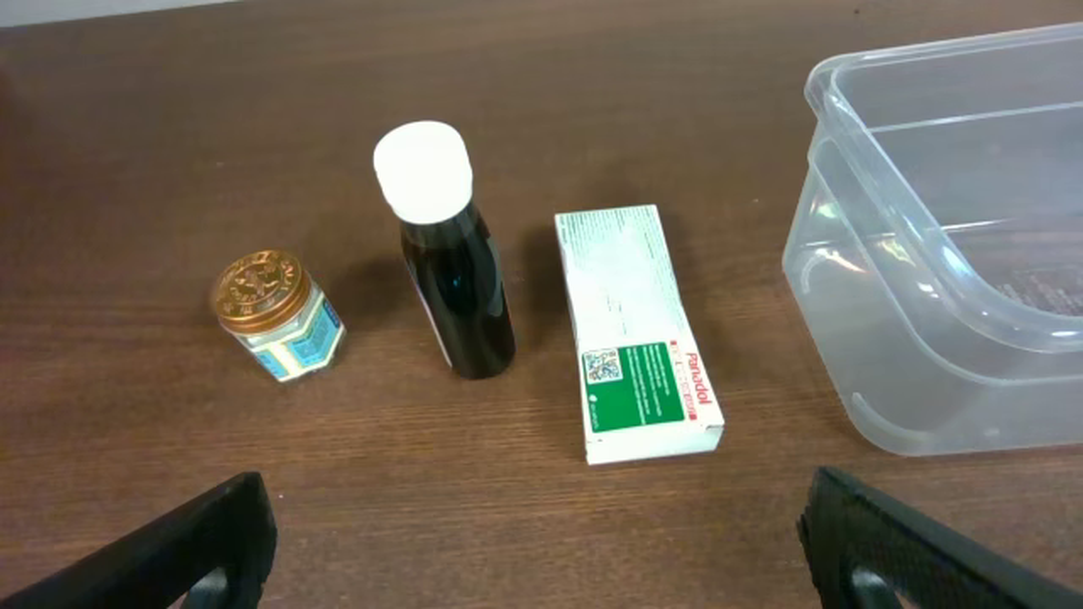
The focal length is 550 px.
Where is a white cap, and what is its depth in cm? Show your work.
Pixel: (418, 158)
Edge pixels: (408, 123), (440, 220)
Apparent size = √((440 − 408)² + (220 − 123)²) = 102 px
Actual size ≈ 3.5 cm
Distance from the camera = focal length × actual size / apparent size = 550 × 3.5 / 102 = 18.9 cm
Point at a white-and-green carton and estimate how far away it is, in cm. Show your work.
Pixel: (652, 413)
Edge pixels: (576, 340), (687, 325)
Apparent size = √((687 − 576)² + (340 − 325)²) = 112 px
Actual size ≈ 4.5 cm
Distance from the camera = focal length × actual size / apparent size = 550 × 4.5 / 112 = 22.1 cm
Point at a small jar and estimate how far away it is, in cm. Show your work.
Pixel: (273, 307)
Edge pixels: (236, 262), (319, 367)
Apparent size = √((319 − 236)² + (367 − 262)²) = 134 px
Actual size ≈ 5.8 cm
Distance from the camera = focal length × actual size / apparent size = 550 × 5.8 / 134 = 23.8 cm
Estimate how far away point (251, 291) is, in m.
0.23
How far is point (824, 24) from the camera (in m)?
0.41
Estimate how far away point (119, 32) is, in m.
0.53
